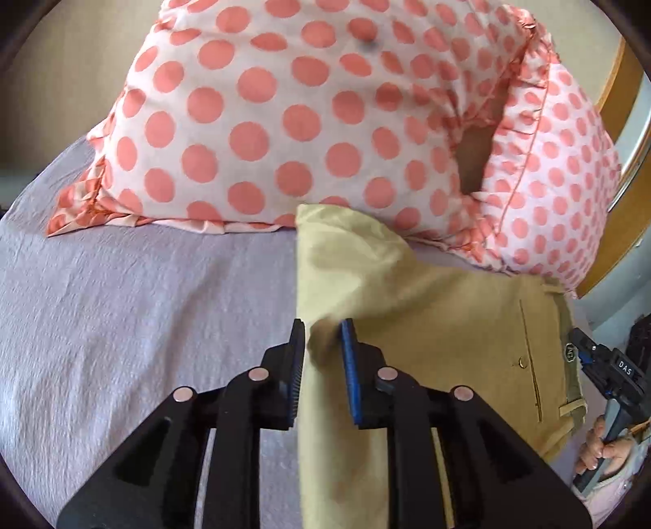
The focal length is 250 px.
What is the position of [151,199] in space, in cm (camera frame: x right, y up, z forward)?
(-13.8, 5.3, 15.9)

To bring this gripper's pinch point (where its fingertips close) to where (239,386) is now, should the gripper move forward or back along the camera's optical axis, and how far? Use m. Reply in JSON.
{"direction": "back", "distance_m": 0.061}

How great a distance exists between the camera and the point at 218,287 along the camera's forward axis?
161 mm

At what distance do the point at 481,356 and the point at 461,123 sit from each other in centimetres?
27.5

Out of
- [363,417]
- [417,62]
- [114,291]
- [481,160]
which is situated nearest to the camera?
[363,417]

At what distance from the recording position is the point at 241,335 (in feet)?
0.49

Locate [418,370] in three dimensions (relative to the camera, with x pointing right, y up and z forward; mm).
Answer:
(64, -72, 152)

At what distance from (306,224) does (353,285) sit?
0.209 feet

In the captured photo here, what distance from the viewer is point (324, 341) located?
132mm

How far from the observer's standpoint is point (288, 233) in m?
0.21

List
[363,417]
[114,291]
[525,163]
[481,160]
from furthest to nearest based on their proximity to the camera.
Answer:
[481,160], [525,163], [114,291], [363,417]

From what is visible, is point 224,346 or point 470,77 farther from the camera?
point 470,77

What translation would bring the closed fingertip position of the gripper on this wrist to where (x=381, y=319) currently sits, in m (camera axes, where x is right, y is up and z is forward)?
(0.036, 0.000, 0.024)

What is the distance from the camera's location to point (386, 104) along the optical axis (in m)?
0.17

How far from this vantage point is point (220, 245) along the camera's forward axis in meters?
0.18

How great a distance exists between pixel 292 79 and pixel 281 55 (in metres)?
0.02

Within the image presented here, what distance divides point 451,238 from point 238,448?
291mm

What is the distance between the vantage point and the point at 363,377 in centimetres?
8.1

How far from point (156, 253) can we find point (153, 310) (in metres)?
0.05

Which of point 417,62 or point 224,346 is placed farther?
point 417,62

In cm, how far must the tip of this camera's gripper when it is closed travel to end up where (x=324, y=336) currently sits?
0.4

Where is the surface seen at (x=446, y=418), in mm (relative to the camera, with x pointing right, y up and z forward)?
(39, -49, 62)

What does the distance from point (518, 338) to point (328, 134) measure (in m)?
0.26

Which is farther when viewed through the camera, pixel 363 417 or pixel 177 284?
pixel 177 284

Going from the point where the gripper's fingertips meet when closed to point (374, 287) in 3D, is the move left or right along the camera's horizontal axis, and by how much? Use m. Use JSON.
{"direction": "right", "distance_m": 0.031}

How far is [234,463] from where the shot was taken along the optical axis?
0.04 m

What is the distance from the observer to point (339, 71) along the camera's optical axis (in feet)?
0.50
